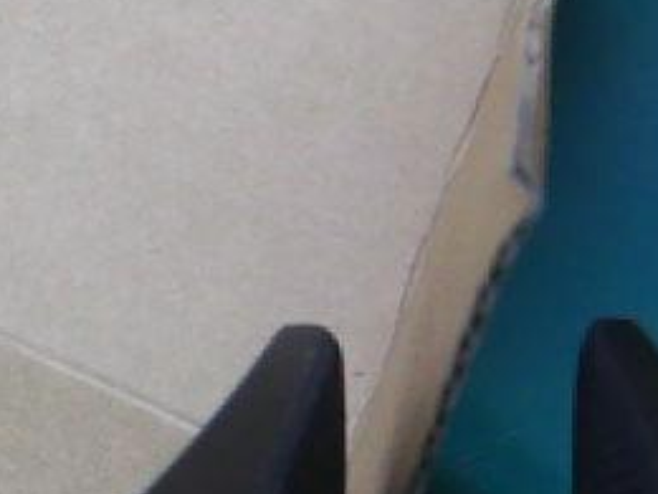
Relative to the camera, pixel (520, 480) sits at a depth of 21.5cm.
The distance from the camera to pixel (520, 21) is 17.2cm.
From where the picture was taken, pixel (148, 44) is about 20.0cm away.
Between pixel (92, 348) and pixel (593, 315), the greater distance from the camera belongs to pixel (92, 348).
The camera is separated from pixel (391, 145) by 19.1cm.
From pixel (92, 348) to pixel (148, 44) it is 6.6cm.
